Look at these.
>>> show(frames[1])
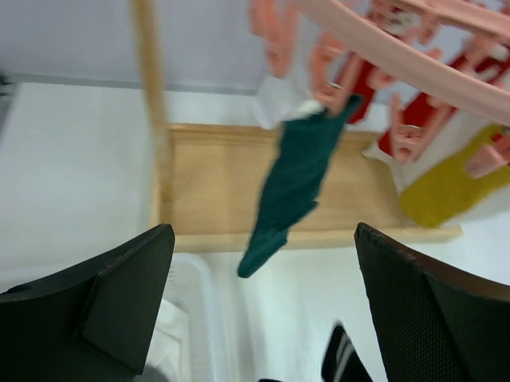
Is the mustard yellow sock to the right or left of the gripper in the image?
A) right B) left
A
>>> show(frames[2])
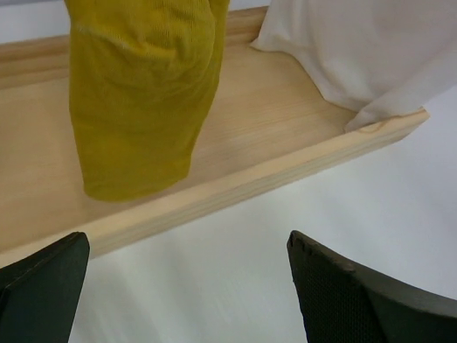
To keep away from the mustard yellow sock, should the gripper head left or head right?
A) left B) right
B
